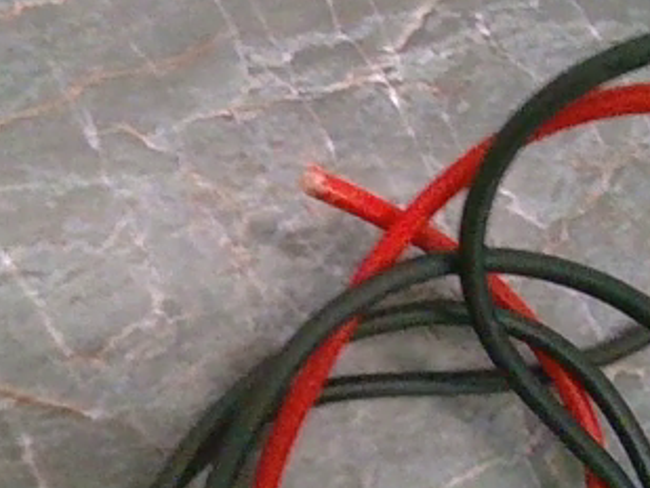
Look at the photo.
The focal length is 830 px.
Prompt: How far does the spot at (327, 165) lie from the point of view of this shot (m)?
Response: Approximately 0.113 meters.

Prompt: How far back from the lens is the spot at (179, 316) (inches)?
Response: Approximately 4.0 inches.

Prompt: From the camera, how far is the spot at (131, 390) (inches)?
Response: Approximately 3.9 inches.

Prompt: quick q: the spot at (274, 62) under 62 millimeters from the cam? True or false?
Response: False.

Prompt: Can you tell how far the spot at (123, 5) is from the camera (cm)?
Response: Approximately 10.8 centimeters.

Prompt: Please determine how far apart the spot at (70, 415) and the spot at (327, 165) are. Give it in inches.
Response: Approximately 1.8 inches.

